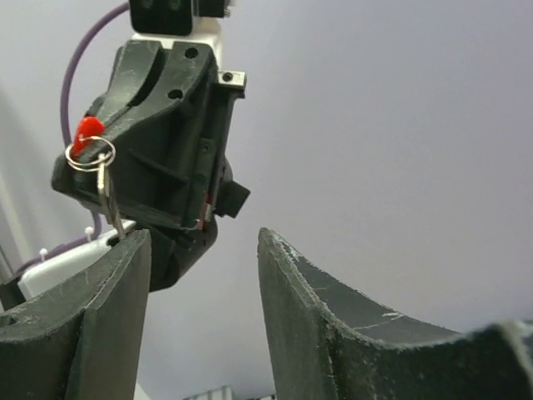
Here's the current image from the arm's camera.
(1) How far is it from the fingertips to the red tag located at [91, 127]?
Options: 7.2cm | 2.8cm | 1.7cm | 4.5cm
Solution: 7.2cm
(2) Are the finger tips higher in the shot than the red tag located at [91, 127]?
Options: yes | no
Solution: no
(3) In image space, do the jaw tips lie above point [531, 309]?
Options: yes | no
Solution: yes
